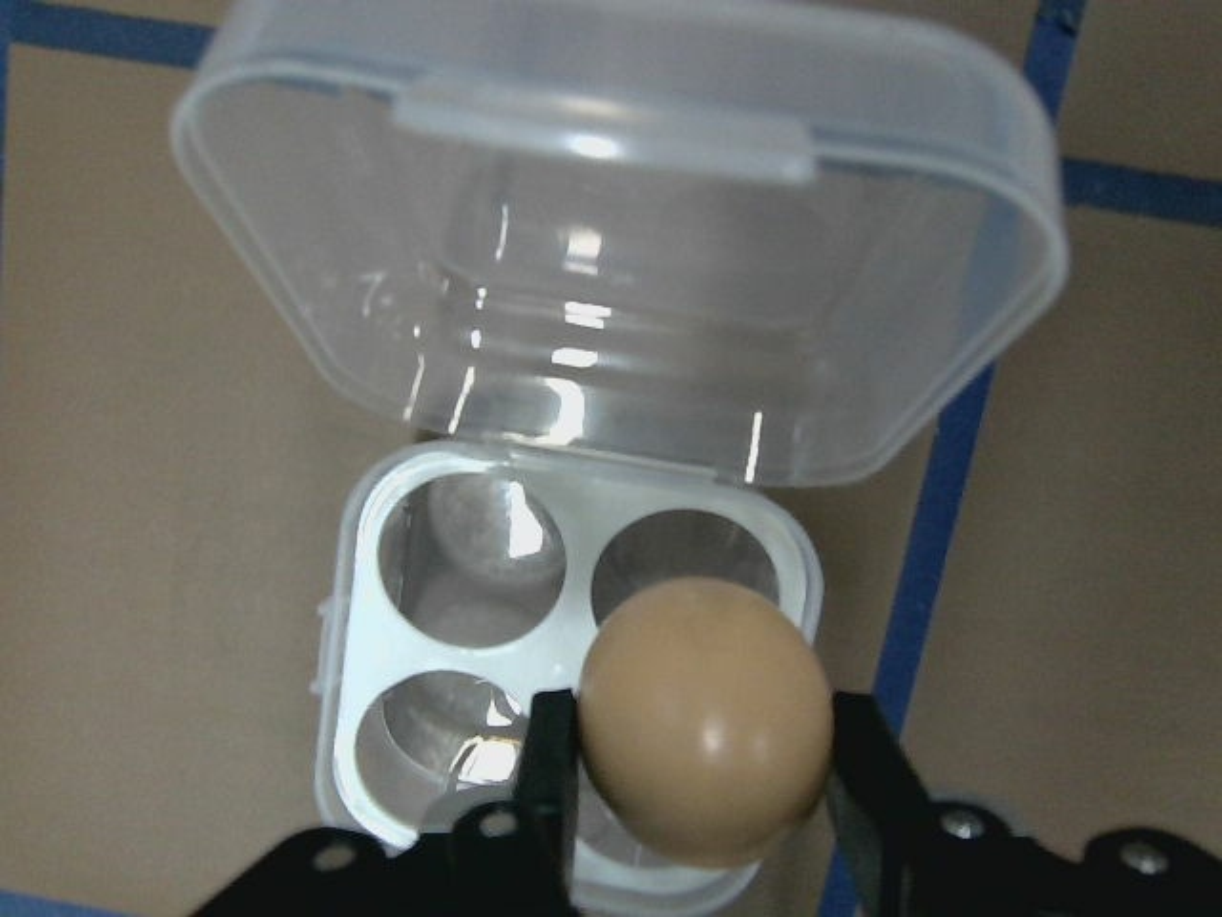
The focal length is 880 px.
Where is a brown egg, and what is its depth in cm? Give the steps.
Pixel: (705, 723)
Edges: (705, 577), (705, 868)
Apparent span = 868 - 577 = 291 px
True span ≈ 4.5 cm
Depth = focal length · true span / apparent span = 880 · 4.5 / 291 = 13.6 cm
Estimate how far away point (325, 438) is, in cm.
21.9
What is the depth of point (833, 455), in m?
0.210
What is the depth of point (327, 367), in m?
0.214
